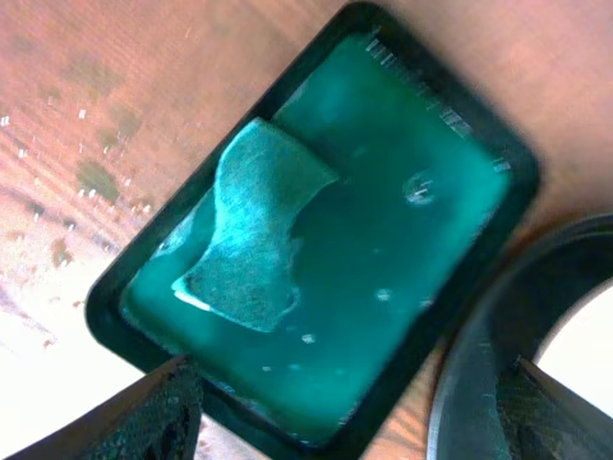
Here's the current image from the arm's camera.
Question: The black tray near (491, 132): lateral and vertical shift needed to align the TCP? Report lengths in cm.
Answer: Right 10.4 cm / up 0.3 cm.

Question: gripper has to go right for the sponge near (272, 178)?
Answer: Nope.

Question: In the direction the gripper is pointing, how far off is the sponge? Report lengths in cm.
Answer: 17.8 cm.

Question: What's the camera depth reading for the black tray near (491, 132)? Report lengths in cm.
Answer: 30.5 cm.

